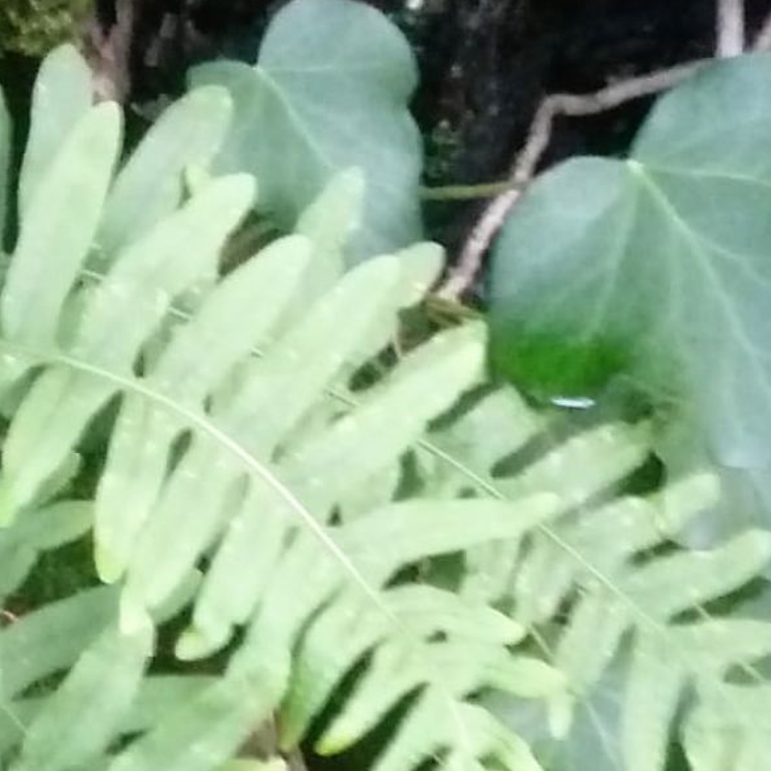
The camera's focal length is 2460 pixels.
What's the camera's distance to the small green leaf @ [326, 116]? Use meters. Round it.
Around 0.46 m
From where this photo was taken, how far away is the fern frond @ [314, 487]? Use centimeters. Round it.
Around 41 cm
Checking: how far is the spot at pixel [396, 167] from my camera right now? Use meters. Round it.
Around 0.46 m
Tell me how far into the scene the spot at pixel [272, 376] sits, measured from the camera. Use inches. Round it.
Around 16 in
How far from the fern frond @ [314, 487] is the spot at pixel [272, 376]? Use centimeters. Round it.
Around 2 cm
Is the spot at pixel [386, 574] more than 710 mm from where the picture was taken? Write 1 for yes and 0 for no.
0
